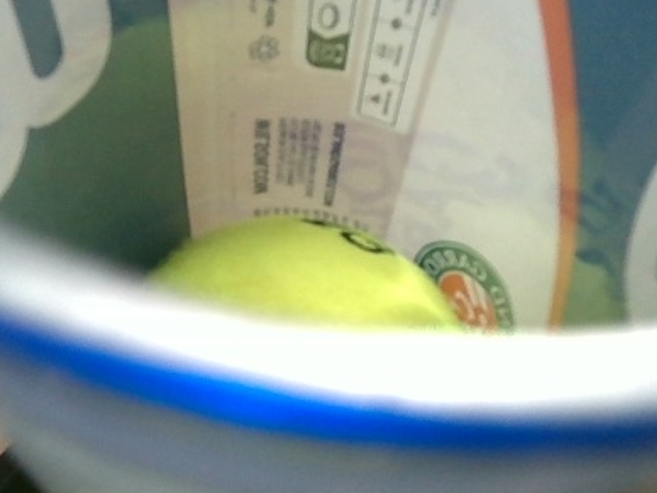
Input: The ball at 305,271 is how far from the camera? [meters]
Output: 0.166 metres
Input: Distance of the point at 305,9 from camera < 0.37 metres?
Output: Yes
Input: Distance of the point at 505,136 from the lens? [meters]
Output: 0.162 metres
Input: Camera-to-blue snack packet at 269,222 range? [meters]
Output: Not visible
